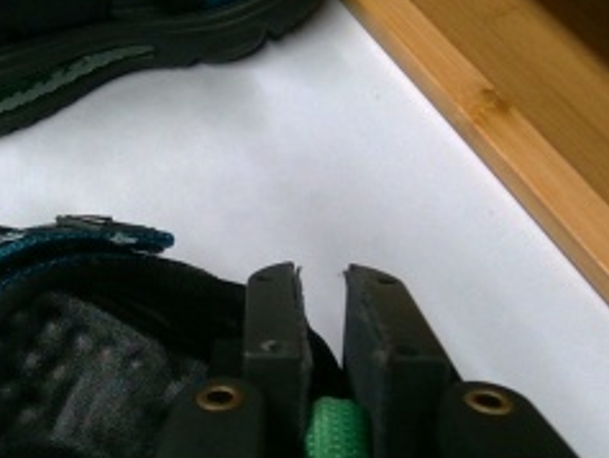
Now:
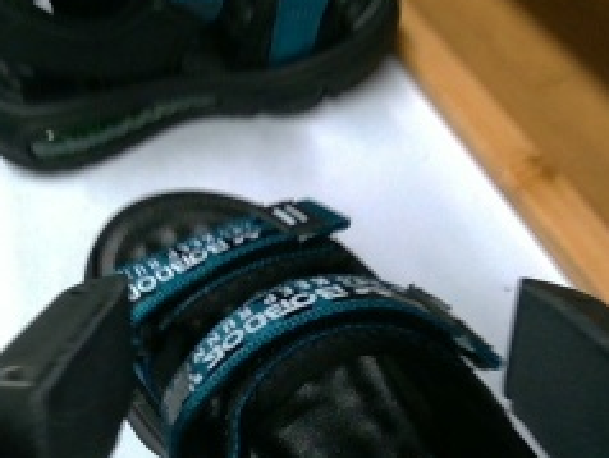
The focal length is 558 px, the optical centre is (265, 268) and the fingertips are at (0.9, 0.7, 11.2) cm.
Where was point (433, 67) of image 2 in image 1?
[378, 2]
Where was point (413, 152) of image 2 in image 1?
[365, 92]
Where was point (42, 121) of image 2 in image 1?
out of view
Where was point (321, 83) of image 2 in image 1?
[263, 25]
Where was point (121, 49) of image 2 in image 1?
out of view
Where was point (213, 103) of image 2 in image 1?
[149, 52]
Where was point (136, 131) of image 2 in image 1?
[68, 87]
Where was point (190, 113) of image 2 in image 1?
[126, 65]
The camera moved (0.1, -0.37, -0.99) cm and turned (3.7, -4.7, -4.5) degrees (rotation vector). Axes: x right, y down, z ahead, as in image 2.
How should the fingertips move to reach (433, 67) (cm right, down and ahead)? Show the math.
In image 1: (378, 2)
Lens distortion: small, but the parallax is too slight for a reliable depth
Estimated depth ≈ 25.4 cm
Right of the camera = (x - centre x) * depth / focal length = (433 - 265) * 25.4 / 558 = 7.6 cm
Down from the camera = (y - centre y) * depth / focal length = (67 - 268) * 25.4 / 558 = -9.1 cm
Offset = (right, down, depth) - fingertips = (7.6, -9.1, 25.4) - (0.9, 0.7, 11.2) = (6.7, -9.8, 14.2) cm
Would closing now pinch that exact spot? no
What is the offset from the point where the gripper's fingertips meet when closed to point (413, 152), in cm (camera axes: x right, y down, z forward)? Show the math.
In image 1: (365, 92)
Lens distortion: small
Without the rotation = (365, 92) rotated by (-3.7, 4.7, 4.5) degrees = (423, 138)
Shift in y = 138 - 152 = -14 px
Pixels from centre = 138 - 268 = -130 px
Depth = (focal length * move down - pixels from centre * move ahead) / shift = (558 * (-0.37) - (-130) * (-0.99)) / (-14) = (-206.46 - 128.7) / (-14) = -335.16 / (-14) = 23.9 cm
Right of the camera = (x - centre x) * depth / focal length = (413 - 265) * 23.9 / 558 = 6.3 cm
Down from the camera = (y - centre y) * depth / focal length = (152 - 268) * 23.9 / 558 = -5.0 cm
Offset = (right, down, depth) - fingertips = (6.3, -5.0, 23.9) - (0.9, 0.7, 11.2) = (5.4, -5.7, 12.7) cm
Would closing now pinch that exact spot? no
